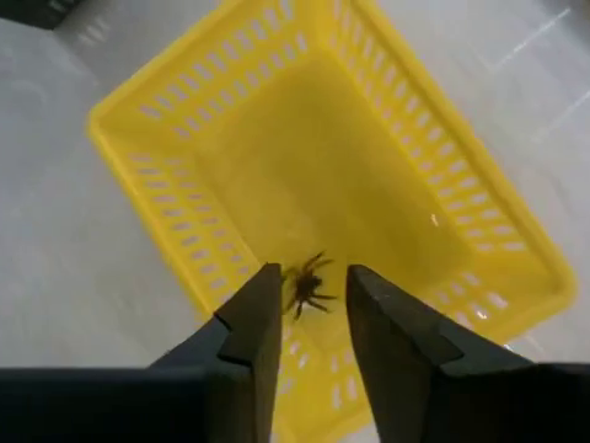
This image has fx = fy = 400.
need distance the small black spider @ (306,289) to the yellow basket @ (141,112)
I need it in mm. A rough figure will do.
~108 mm
please estimate depth for the yellow basket @ (141,112)
I need it in mm. A rough figure will do.
~165 mm
Find the depth of the spot at pixel (196,255). I need it in mm. A rough figure will do.
~162 mm
Need the camera-distance difference: the spot at pixel (269,41) minus the spot at pixel (255,337). I need it in mm. A rough figure will do.
~104 mm
So is the small black spider @ (306,289) further from the camera than 300 mm, would you say?
no
Let me know the depth of the spot at pixel (312,197). I need it in mm. A rough figure will do.
~196 mm
How far is the spot at pixel (123,67) from where the picture was taken? I need it in mm. A rough figure will do.
~218 mm
How far from the camera would you say the spot at pixel (298,283) is? I need it in mm. A rough figure will do.
~196 mm
